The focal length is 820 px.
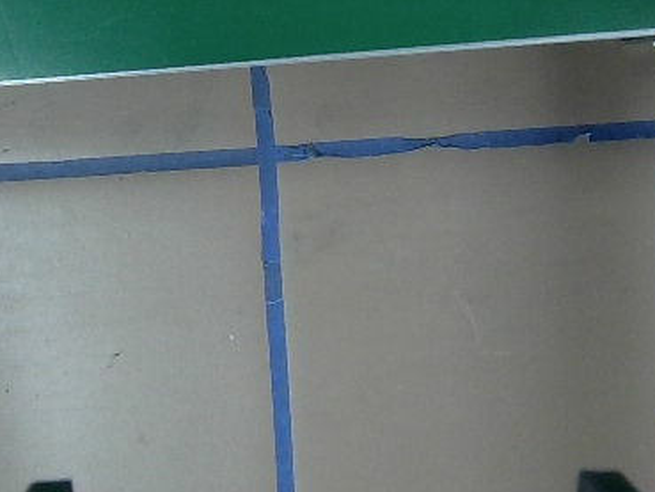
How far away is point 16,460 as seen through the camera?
47.9 centimetres

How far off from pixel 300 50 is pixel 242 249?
5.27 inches

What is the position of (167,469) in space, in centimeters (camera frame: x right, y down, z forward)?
(-9.4, 13.1, 48.6)

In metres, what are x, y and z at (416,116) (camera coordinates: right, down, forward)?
(0.050, -0.073, 0.462)

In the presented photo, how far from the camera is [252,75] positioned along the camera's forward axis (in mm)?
451

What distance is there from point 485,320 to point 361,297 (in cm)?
7.3

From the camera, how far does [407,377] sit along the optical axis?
488 millimetres

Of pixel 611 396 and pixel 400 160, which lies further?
pixel 611 396

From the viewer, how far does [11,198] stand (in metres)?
0.452

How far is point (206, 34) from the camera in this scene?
14.73 inches

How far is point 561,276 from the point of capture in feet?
1.587

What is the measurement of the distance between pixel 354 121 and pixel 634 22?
15.1 cm

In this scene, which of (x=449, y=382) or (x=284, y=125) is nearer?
(x=284, y=125)

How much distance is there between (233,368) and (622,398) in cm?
22.7

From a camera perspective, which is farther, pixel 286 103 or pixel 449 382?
pixel 449 382

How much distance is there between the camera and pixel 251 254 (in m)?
0.469

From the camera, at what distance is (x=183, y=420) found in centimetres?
48.2

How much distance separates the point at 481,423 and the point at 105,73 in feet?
0.960

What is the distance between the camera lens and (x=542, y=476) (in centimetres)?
50.4

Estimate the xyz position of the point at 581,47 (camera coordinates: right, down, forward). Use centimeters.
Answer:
(14.1, -11.1, 46.2)

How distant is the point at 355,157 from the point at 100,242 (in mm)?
153
